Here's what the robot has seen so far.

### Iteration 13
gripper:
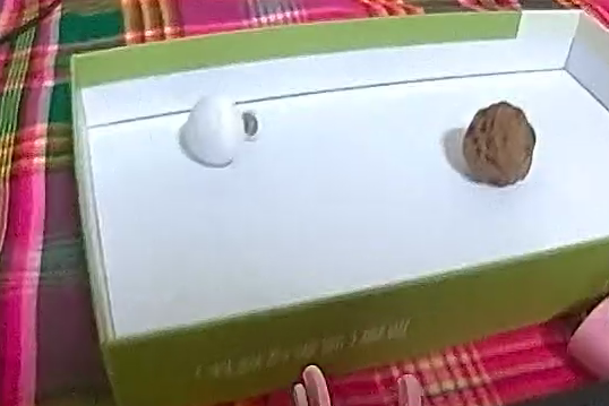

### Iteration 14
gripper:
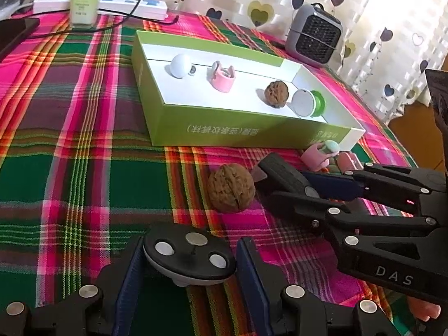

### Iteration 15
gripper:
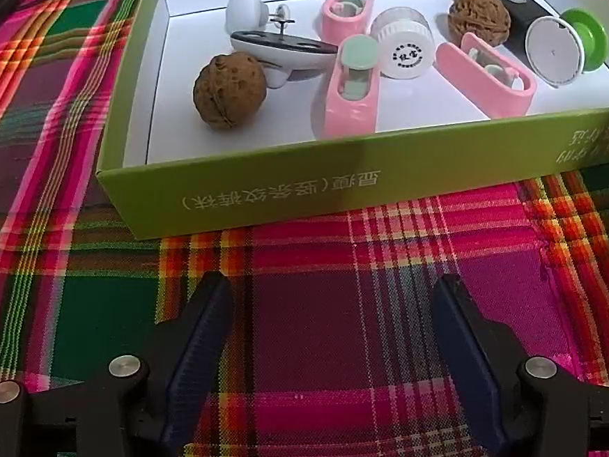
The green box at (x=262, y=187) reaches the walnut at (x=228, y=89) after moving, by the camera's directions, 1.7 cm left, 3.4 cm up and 2.5 cm forward.
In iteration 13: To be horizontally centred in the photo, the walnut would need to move left.
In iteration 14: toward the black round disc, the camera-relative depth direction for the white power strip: closer
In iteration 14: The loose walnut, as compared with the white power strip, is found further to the right in the image.
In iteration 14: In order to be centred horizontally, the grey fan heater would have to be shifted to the left.
